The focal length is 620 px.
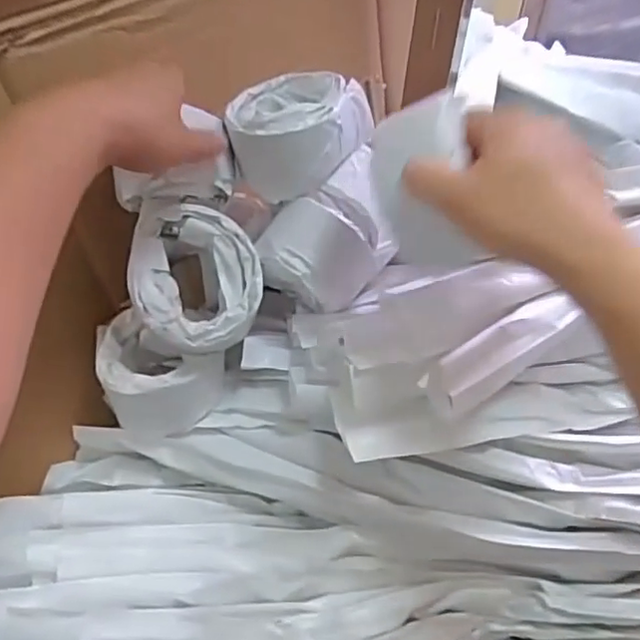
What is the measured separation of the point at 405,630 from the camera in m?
0.387

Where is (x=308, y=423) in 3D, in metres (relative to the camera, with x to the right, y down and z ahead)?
(-0.008, 0.072, 0.430)

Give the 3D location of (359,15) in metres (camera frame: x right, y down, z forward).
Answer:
(0.040, -0.311, 0.629)

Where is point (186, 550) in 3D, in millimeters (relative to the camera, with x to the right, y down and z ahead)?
(-91, 158, 422)

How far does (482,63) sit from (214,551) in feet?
2.782

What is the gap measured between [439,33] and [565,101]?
11.96 inches

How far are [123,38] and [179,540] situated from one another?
14.01 inches

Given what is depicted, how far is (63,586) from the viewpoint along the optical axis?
406mm

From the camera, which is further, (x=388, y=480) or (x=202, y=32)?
(x=202, y=32)

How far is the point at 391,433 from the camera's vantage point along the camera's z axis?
0.383 metres

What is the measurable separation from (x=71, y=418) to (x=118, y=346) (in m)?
0.079

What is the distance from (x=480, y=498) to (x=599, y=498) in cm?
7.2

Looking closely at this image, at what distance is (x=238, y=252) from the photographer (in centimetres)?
41.7

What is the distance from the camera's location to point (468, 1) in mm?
619

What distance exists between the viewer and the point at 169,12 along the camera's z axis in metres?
0.455

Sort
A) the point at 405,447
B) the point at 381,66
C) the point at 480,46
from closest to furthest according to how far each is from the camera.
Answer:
the point at 405,447 → the point at 381,66 → the point at 480,46

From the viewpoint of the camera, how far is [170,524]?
1.426 ft

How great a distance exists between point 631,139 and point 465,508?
58.4cm

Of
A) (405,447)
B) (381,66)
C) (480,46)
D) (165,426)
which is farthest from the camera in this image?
(480,46)

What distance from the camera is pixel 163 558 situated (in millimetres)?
419

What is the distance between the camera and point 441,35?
0.645 meters

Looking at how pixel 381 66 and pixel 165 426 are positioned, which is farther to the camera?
pixel 381 66
